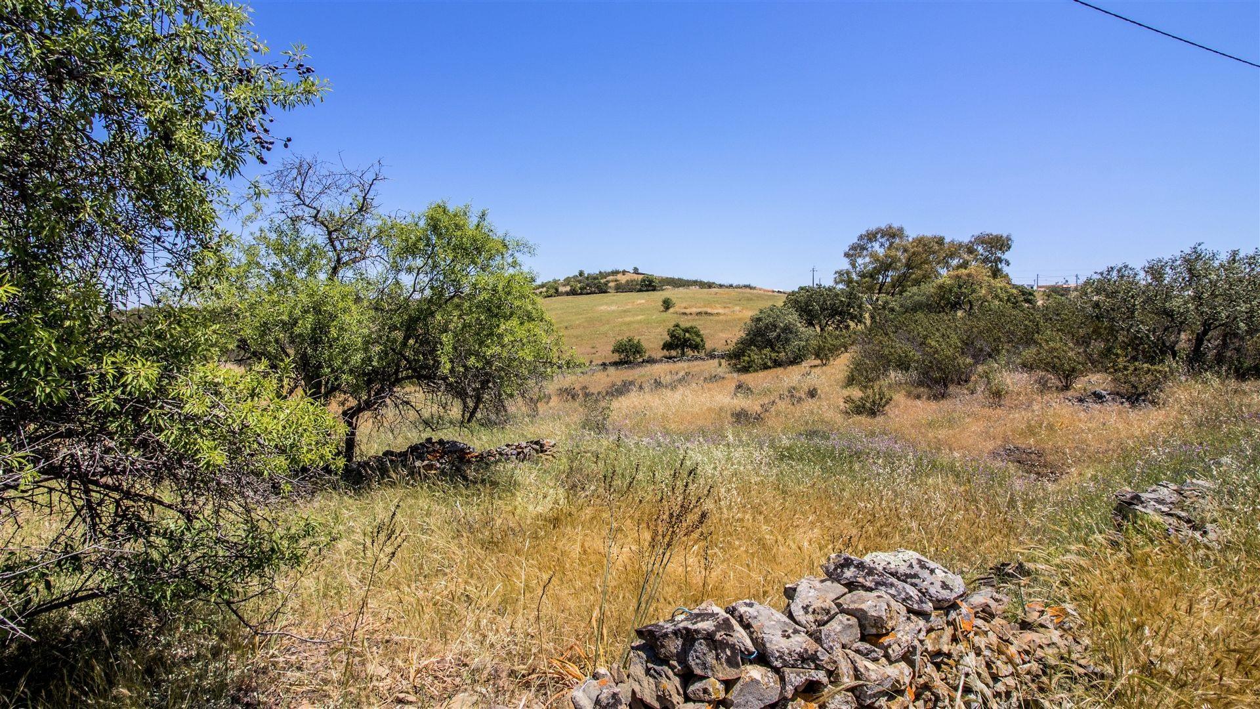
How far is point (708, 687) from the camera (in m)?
2.674
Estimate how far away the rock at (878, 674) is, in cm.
281.8
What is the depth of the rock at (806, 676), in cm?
272.5
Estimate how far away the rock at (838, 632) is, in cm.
298.0
